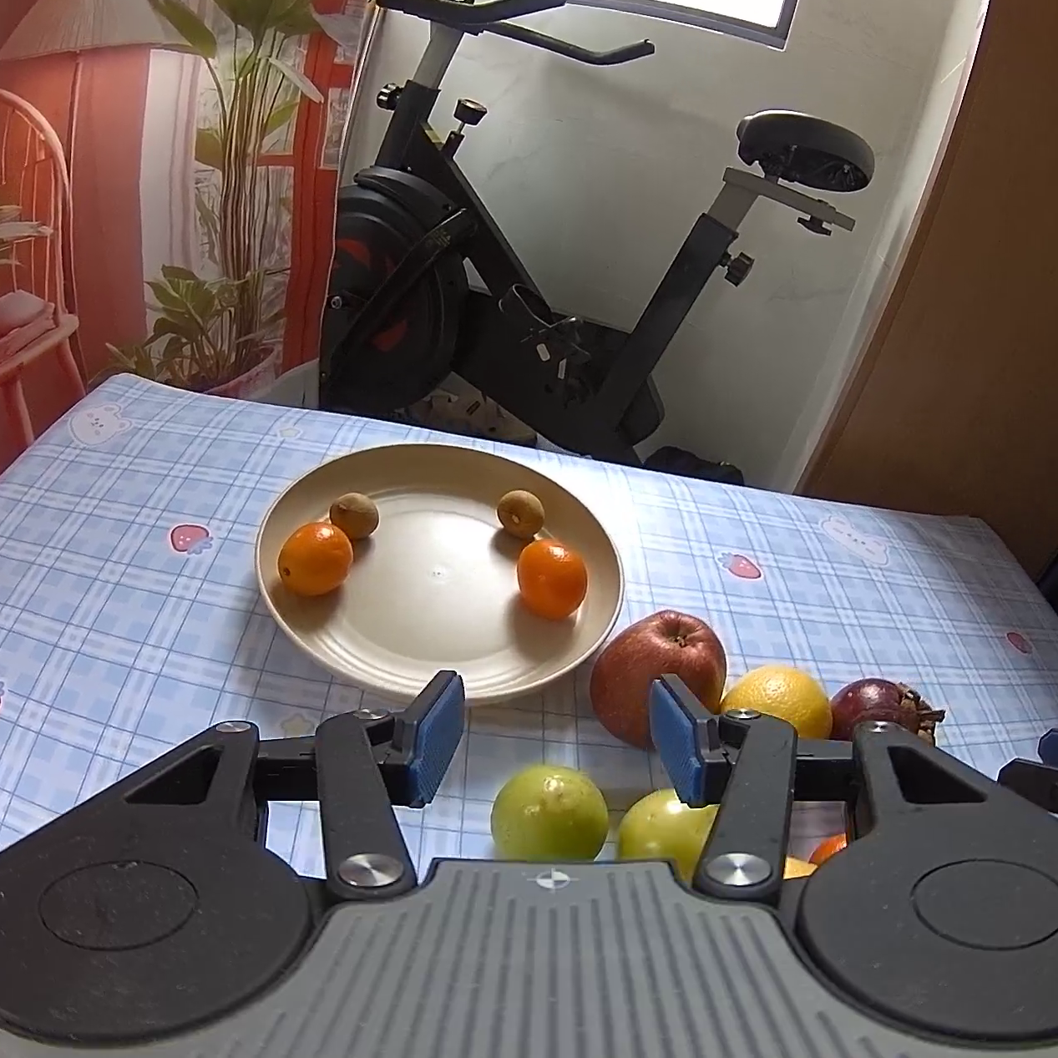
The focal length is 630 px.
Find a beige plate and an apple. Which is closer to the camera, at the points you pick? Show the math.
Beige plate: at (430, 599), depth ≈ 32.3 cm
Apple: at (666, 641), depth ≈ 26.5 cm
Comparison: 26.5 < 32.3
Closer: apple
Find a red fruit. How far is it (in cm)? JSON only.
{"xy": [866, 701], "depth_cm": 26.6}
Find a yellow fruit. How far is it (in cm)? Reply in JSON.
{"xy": [787, 694], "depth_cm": 25.7}
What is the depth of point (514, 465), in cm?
39.5
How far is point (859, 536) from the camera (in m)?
0.480
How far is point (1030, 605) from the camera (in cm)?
45.8
